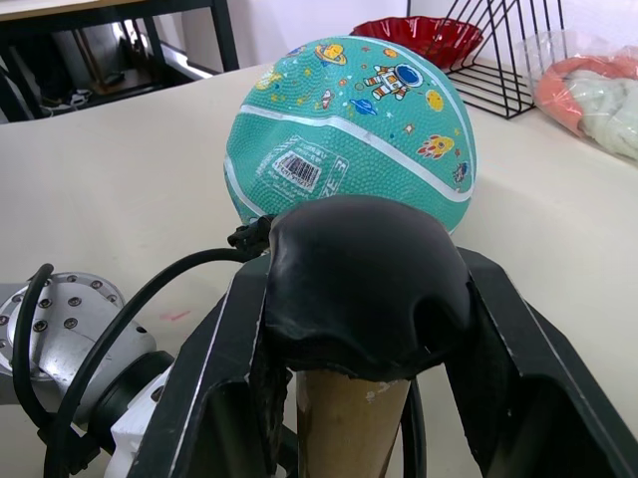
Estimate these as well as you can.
Find the real distance, not the image one, between the surface at 342,120 and the surface at 470,291. (Unit: mm) Digits only.

137

Can you tell how far the surface at 342,120 is from the camera (mm)? Digits only.

188

Estimate the real-world distance between the surface at 426,188 and the surface at 387,65. (Unit: mm) Digits only.

66

For this image, determine the depth of the surface at 470,291. (Unit: mm) Digits only.

69

I'm wondering how far the surface at 231,189 is from the surface at 457,115. (Unit: mm) Digits only.

132

Is the surface at 387,65 at a shallower depth than the surface at 425,17? Write 1 for yes and 0 for no.

1

